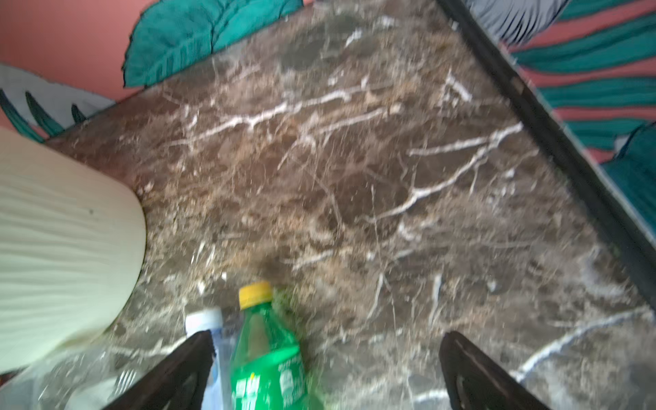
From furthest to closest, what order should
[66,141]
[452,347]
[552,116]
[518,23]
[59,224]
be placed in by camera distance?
[66,141] → [518,23] → [552,116] → [59,224] → [452,347]

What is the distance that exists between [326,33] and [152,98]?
291 mm

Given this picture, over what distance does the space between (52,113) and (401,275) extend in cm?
60.3

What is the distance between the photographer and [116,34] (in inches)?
13.48

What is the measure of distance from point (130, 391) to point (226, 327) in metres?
0.213

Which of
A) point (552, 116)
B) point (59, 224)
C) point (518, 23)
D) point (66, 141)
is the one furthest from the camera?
point (66, 141)

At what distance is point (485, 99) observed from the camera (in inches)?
10.22

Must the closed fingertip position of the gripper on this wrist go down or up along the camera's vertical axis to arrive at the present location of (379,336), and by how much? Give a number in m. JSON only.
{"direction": "down", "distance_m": 0.062}

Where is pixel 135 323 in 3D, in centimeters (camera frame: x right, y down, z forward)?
(-22.9, 12.6, 27.8)

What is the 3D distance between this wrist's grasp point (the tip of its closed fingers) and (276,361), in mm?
118

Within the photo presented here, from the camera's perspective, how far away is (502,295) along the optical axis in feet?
0.687

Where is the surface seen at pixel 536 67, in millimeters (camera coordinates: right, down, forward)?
(261, -165, 283)

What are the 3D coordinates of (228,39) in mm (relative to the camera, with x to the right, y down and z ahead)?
(-164, -272, 391)

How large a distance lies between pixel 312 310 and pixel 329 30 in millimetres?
353

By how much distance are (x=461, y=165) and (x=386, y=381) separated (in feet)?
0.705

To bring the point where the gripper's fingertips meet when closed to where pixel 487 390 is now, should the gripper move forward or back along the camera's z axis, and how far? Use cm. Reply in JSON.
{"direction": "back", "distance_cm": 2.7}

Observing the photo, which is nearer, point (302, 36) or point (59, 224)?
point (59, 224)

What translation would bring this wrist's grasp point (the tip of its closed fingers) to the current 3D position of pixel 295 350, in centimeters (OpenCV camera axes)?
(-2.6, 6.4, 10.7)

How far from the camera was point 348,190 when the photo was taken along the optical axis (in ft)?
0.872

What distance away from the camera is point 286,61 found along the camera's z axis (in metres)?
0.334

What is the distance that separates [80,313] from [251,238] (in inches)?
7.26

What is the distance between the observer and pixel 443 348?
93 millimetres

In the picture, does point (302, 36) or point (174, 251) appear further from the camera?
point (302, 36)

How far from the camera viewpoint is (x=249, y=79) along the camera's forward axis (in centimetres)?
33.9

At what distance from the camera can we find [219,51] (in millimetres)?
377

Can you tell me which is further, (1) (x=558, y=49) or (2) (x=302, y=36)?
(2) (x=302, y=36)

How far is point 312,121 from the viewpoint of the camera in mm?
300
